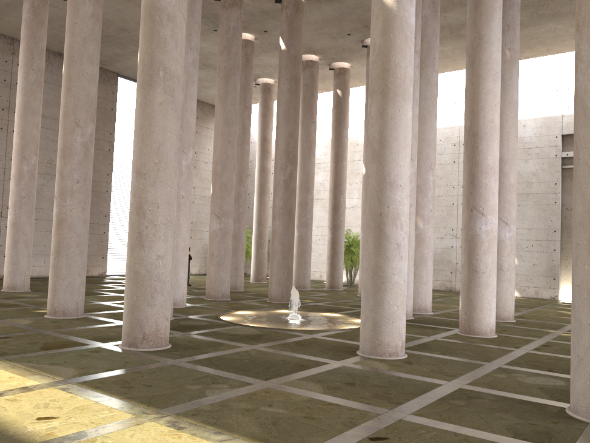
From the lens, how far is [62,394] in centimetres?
628

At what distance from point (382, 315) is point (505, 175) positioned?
8.12 metres

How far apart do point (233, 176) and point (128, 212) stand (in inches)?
500

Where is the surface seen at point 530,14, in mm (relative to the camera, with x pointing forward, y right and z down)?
(19102, 8403, -7397)

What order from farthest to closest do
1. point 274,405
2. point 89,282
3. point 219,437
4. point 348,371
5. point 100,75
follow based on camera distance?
1. point 100,75
2. point 89,282
3. point 348,371
4. point 274,405
5. point 219,437

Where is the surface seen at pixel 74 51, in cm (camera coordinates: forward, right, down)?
(1259, -515, -397)

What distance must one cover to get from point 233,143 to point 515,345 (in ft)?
36.2

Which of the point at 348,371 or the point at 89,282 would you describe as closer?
the point at 348,371

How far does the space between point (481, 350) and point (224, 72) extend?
1238cm

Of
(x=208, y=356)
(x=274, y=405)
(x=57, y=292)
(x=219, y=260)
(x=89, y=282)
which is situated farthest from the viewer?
(x=89, y=282)

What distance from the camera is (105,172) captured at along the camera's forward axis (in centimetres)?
2737

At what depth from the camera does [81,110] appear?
12578mm

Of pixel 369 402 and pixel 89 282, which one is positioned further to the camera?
pixel 89 282

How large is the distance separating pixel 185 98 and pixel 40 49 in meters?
6.71

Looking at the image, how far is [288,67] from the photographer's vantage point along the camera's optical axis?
1812cm

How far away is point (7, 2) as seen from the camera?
20.1 m

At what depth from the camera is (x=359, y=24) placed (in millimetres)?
20642

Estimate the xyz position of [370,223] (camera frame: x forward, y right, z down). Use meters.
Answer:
(9.40, 1.33, 0.03)

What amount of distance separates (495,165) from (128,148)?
21.5 m

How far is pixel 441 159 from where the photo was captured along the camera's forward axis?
2710cm

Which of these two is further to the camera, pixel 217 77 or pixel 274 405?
pixel 217 77

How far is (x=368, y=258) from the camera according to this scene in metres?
9.39

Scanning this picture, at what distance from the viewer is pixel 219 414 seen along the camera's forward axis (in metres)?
5.78
